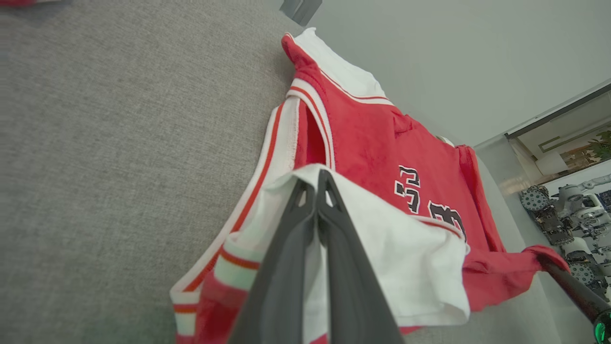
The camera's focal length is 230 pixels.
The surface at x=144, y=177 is 0 millimetres above the table.
